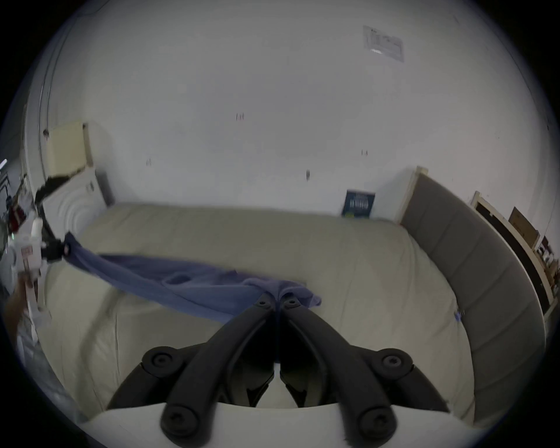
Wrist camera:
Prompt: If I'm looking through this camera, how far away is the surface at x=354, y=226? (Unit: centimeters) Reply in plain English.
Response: The estimated depth of the surface at x=354, y=226 from the camera is 74.4cm.

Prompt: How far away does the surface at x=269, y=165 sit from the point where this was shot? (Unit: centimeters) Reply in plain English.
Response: The distance from the camera to the surface at x=269, y=165 is 78.7cm.

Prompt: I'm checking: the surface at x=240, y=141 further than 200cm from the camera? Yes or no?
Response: no

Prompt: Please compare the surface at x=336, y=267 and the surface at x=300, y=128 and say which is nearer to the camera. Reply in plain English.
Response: Out of the surface at x=336, y=267 and the surface at x=300, y=128, closest to the camera is the surface at x=336, y=267.

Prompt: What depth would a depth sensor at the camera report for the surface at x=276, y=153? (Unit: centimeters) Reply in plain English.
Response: The image puts the surface at x=276, y=153 at a depth of 75.0cm.

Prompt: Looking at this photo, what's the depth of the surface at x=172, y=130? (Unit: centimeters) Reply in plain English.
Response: The camera is separated from the surface at x=172, y=130 by 68.7cm.

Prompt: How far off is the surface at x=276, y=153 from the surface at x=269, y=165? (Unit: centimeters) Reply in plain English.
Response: The segment joining the surface at x=269, y=165 and the surface at x=276, y=153 has a length of 7.3cm.

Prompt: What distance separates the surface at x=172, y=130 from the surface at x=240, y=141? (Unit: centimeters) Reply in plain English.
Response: The surface at x=172, y=130 and the surface at x=240, y=141 are 41.2cm apart.

